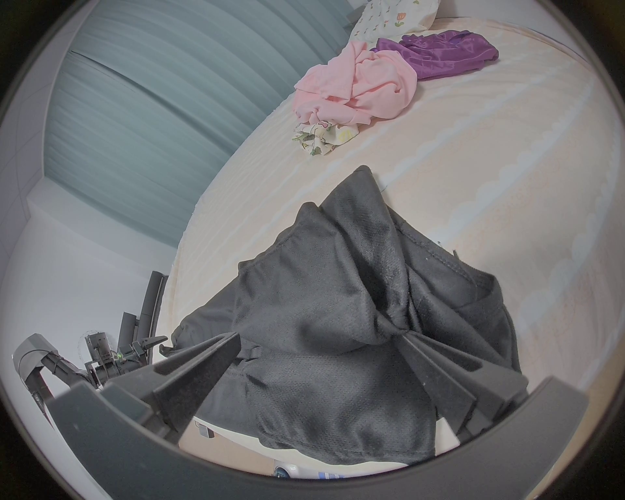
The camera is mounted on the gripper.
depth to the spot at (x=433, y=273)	3.8 in.
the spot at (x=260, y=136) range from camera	26.5 in.
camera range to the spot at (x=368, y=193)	5.5 in.
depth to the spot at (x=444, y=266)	3.7 in.
